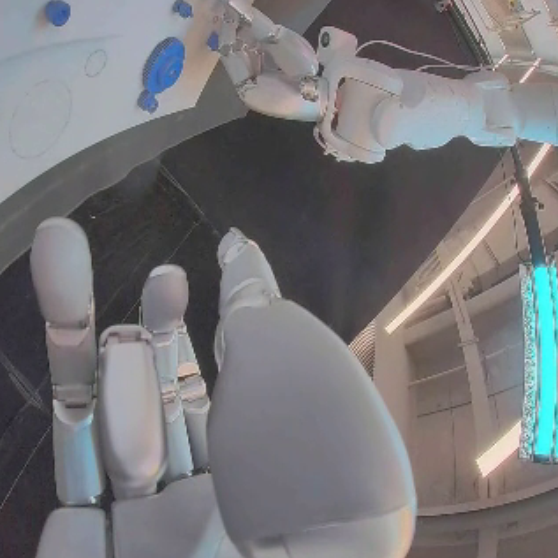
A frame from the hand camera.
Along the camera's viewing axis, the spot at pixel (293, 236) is 110.9 centimeters out.
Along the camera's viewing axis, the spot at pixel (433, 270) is 262.4 centimeters out.
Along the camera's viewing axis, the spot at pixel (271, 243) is 110.3 centimeters out.
